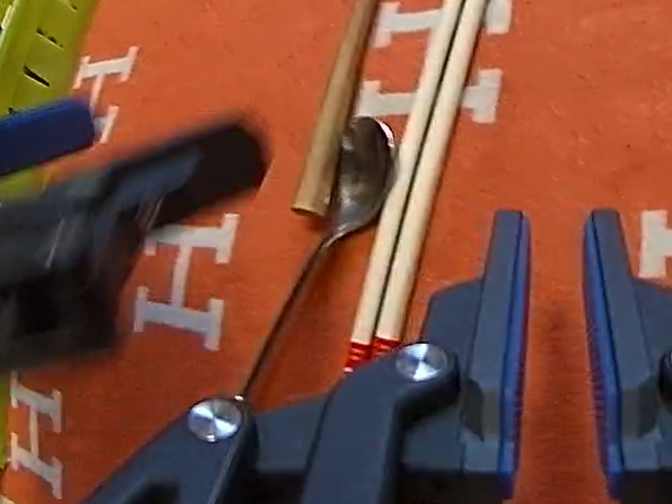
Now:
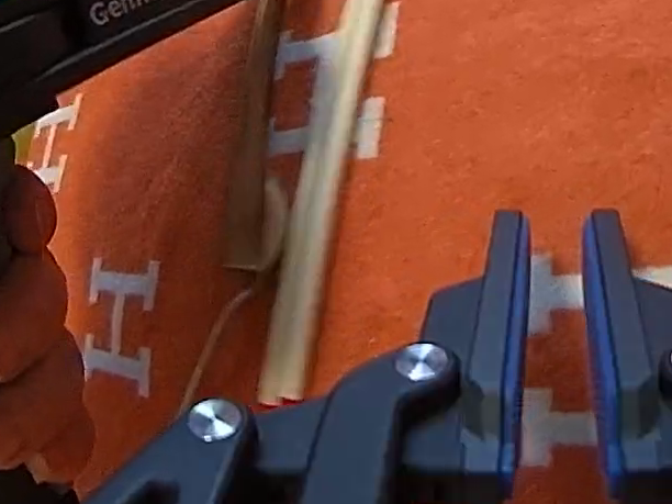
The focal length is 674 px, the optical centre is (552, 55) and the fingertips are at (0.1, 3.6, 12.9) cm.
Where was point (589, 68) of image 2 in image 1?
out of view
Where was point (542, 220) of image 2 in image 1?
[659, 181]
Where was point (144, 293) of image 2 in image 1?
[217, 246]
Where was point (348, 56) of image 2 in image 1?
[457, 29]
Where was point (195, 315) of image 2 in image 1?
[281, 266]
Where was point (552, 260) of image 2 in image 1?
[668, 218]
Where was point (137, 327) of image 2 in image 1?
[207, 279]
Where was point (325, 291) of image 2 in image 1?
[430, 244]
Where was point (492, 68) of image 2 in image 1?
[610, 50]
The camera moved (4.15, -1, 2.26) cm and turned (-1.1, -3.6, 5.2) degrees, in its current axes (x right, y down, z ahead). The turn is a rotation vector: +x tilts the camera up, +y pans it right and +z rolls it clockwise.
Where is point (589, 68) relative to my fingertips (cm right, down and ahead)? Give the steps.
Match in image 1: out of view, so can't triangulate
Depth by eye ≈ 15.1 cm
Right of the camera = (x - centre x) * depth / focal length = (589 - 552) * 15.1 / 674 = 0.8 cm
Down from the camera = (y - centre y) * depth / focal length = (68 - 55) * 15.1 / 674 = 0.3 cm
Offset = (right, down, depth) - fingertips = (0.8, 0.3, 15.1) - (0.1, 3.6, 12.9) = (0.7, -3.3, 2.2) cm
Between the fingers? no
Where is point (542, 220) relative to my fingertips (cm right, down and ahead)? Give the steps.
Match in image 1: (659, 181)
Lens distortion: small
Without the rotation = (659, 181) rotated by (1.1, 3.6, -5.2) degrees = (713, 157)
Parallax in x = 713 - 542 = 171 px
Pixels from centre = 713 - 552 = 161 px
Depth = (focal length * move right - pixels from centre * move ahead) / parallax = (674 * 4.15 - 161 * 2.26) / 171 = (2797.1 - 363.86) / 171 = 2433.24 / 171 = 14.2 cm
Right of the camera = (x - centre x) * depth / focal length = (542 - 552) * 14.2 / 674 = -0.2 cm
Down from the camera = (y - centre y) * depth / focal length = (220 - 55) * 14.2 / 674 = 3.5 cm
Offset = (right, down, depth) - fingertips = (-0.2, 3.5, 14.2) - (0.1, 3.6, 12.9) = (-0.3, -0.1, 1.3) cm
Between the fingers? maybe
